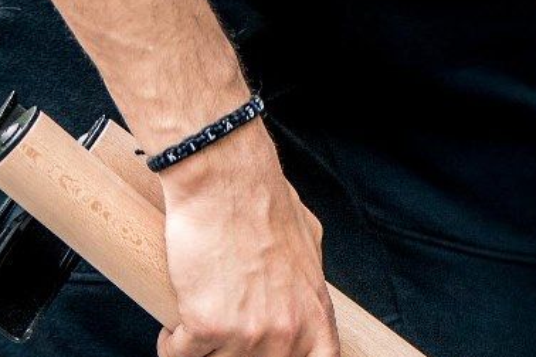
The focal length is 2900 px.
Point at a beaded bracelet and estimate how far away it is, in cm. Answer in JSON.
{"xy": [209, 133], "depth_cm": 146.5}
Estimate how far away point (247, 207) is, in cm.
146.9
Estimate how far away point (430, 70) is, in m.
1.690
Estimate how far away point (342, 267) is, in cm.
167.7
